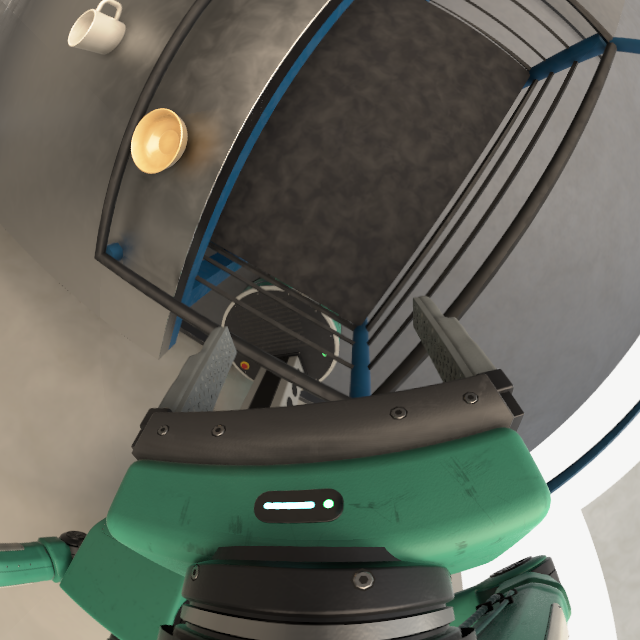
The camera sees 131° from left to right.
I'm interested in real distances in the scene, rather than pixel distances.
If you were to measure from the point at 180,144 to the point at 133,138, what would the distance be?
103 millimetres

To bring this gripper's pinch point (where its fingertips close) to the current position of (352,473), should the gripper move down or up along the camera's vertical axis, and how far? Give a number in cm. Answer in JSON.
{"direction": "down", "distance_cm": 3.0}

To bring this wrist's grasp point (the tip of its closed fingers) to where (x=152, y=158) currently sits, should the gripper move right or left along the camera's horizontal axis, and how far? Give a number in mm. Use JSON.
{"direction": "left", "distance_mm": 281}

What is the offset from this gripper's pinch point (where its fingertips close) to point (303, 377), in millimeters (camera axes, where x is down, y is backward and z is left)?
(95, -308, 28)

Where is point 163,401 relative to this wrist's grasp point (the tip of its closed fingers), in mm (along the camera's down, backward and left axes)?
(32, 58, 69)

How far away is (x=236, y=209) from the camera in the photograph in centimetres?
65.4

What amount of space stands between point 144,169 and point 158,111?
0.320 ft

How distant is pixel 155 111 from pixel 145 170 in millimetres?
99

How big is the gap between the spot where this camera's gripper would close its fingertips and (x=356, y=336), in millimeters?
554

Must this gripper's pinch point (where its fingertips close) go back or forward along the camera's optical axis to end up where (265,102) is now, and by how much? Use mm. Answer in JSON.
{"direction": "forward", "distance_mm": 180}

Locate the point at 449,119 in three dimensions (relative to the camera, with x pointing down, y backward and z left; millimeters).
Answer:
(-467, -487, -301)

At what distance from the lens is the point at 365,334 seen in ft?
2.346

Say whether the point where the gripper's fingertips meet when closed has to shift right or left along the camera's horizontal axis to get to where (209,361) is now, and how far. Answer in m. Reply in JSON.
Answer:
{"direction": "left", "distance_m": 0.056}

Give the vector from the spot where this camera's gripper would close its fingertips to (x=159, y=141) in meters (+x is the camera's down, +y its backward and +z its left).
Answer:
(-0.304, -0.186, 0.270)

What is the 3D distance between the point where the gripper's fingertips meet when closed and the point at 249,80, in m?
0.405

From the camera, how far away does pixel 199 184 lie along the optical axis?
1.276 ft

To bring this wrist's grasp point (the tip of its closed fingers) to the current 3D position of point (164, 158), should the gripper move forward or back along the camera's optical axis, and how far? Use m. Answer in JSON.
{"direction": "forward", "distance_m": 0.197}

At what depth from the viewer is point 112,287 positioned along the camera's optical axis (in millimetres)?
500

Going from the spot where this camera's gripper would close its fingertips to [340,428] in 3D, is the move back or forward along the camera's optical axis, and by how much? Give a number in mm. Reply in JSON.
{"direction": "back", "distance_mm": 97}

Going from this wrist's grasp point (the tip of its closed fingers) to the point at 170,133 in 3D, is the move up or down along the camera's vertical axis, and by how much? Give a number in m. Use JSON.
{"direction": "up", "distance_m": 0.310}
